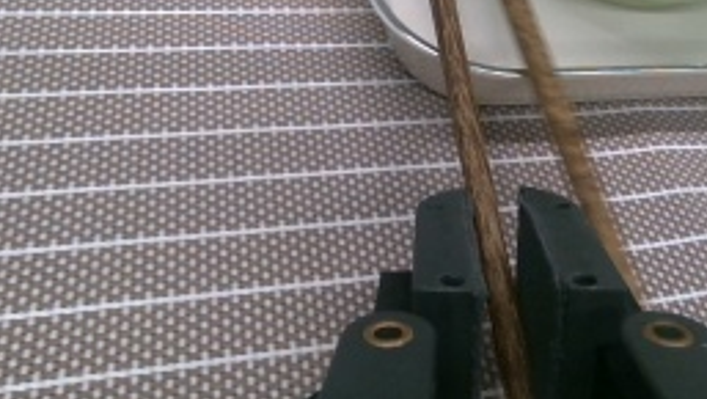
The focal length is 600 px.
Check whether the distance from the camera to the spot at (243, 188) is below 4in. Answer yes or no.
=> No.
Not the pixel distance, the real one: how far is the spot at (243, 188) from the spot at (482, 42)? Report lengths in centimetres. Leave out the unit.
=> 7
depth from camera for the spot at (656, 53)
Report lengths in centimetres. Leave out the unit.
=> 15
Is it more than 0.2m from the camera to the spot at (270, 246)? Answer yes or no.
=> No.
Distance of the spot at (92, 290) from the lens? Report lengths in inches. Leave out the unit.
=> 5
